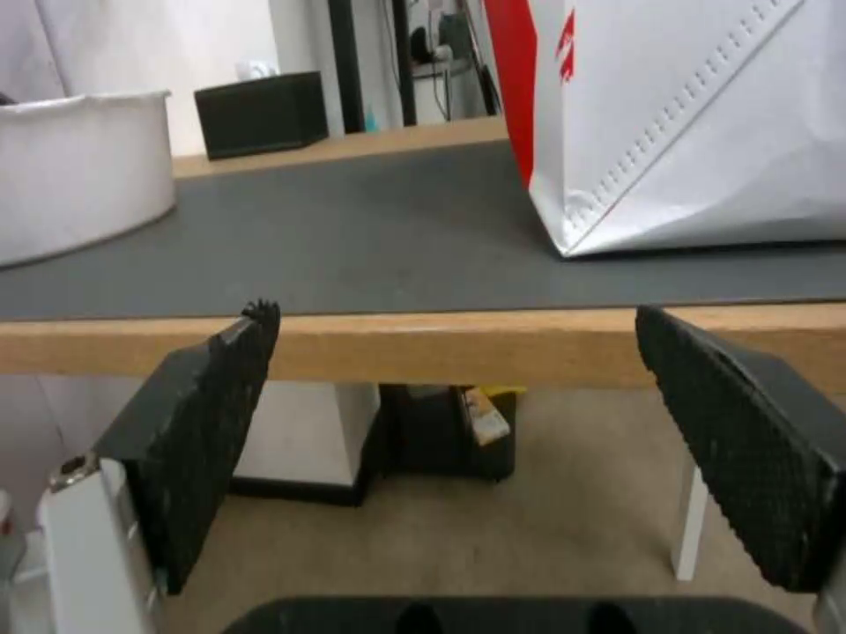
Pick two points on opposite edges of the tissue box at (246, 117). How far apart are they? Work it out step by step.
Actual size ≈ 23.2 cm
Edges: (201, 124), (324, 106)
Apparent size = √((324 − 201)² + (124 − 106)²) = 124 px
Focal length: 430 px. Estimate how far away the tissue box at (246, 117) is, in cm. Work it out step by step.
Distance = focal length × actual size ÷ apparent size = 430 × 23.2 ÷ 124 = 80.5 cm
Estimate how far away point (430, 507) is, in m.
1.160
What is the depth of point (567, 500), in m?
1.125
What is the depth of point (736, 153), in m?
0.207
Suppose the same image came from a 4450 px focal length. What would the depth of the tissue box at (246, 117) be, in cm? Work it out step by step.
Distance = focal length × actual size ÷ apparent size = 4450 × 23.2 ÷ 124 = 832.6 cm
